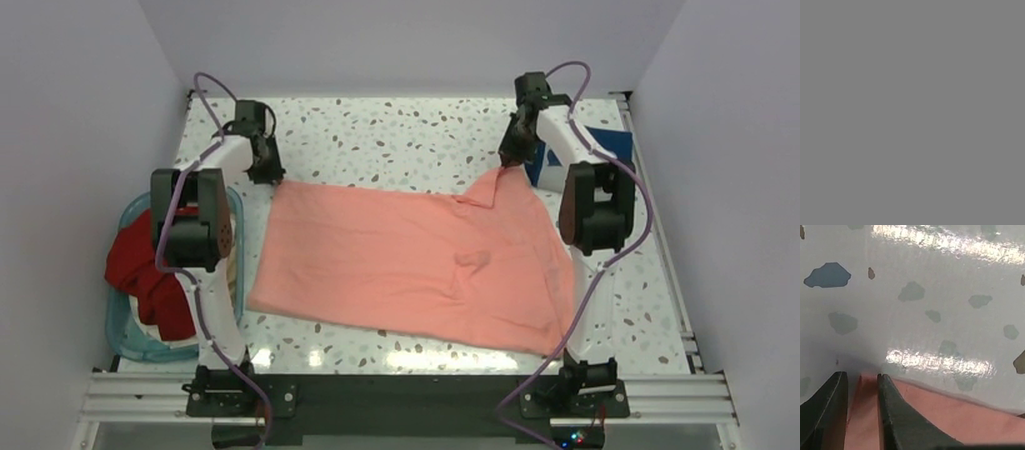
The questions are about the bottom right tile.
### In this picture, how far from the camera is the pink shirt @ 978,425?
6.9 in.

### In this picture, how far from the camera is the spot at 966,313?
6.0 in.

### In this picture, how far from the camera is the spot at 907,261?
5.4 in.

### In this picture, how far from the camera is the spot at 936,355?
6.2 in.

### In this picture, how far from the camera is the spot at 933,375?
6.3 in.

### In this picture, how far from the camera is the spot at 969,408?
6.7 in.

